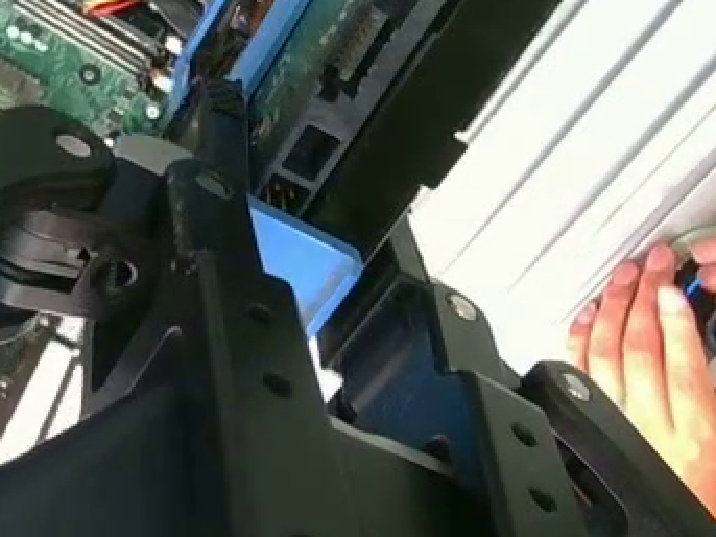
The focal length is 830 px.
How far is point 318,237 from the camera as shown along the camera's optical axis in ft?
0.406

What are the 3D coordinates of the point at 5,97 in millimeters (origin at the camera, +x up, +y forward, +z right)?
(93, 424, -191)

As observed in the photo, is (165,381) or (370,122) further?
(370,122)

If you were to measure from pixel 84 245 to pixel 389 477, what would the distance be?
49 mm

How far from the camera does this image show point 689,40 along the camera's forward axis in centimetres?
44.9

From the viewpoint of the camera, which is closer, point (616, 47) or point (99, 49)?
point (99, 49)

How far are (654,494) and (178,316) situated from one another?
62mm

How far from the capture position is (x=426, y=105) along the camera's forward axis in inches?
4.73

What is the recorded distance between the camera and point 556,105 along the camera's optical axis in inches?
18.21

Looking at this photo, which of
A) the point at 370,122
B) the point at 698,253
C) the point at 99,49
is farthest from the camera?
the point at 698,253

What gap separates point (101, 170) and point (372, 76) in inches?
1.62

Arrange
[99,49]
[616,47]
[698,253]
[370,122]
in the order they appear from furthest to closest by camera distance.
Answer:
[698,253], [616,47], [99,49], [370,122]

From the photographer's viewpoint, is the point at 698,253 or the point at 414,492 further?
the point at 698,253

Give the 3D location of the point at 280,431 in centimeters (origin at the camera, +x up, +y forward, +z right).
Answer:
(-1.5, 7.5, -0.7)

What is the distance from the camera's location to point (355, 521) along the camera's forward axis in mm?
71

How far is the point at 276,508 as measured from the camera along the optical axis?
0.067m

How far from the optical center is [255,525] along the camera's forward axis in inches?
2.54

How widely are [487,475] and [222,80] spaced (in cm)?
9.5

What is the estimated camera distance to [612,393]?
1.672ft

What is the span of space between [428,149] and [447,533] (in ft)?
0.188

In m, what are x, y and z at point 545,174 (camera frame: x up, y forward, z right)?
(0.053, 0.484, 0.104)

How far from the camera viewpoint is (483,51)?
11.6 cm
